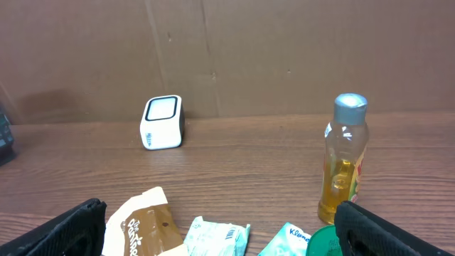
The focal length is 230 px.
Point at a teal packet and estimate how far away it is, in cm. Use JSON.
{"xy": [288, 244], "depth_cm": 24.6}
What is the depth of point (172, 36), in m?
0.584
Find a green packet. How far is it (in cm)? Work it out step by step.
Pixel: (214, 238)
Opposite edges: (187, 234), (246, 244)
Apparent size = √((246 - 187)² + (244 - 234)²) = 60 px
True size ≈ 7.2 cm
Depth = focal length × true size / apparent size = 230 × 7.2 / 60 = 27.6 cm
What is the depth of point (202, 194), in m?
0.376
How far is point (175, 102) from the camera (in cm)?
55.8
